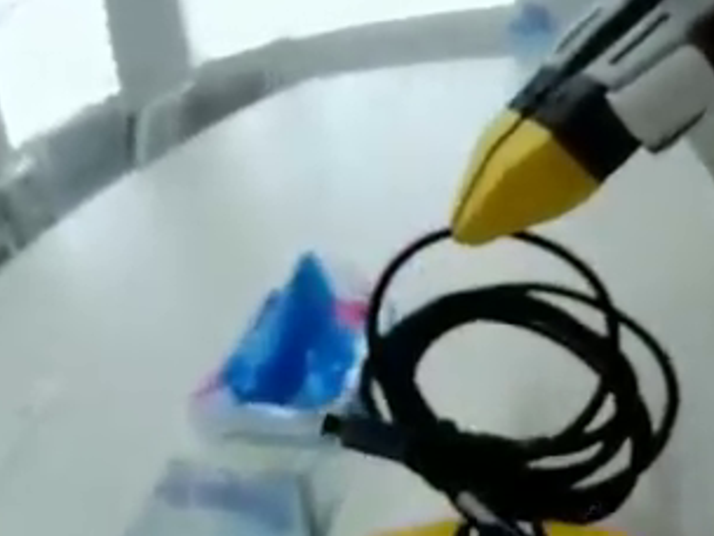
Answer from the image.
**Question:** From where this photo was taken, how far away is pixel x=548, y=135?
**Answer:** 13.5 cm

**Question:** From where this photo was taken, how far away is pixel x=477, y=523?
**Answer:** 11.2 cm

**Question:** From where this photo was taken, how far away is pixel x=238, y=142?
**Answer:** 106.7 cm

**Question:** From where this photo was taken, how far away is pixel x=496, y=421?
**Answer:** 24.5 cm

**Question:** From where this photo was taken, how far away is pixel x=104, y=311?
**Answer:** 49.2 cm

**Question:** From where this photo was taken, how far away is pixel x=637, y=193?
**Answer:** 44.0 cm

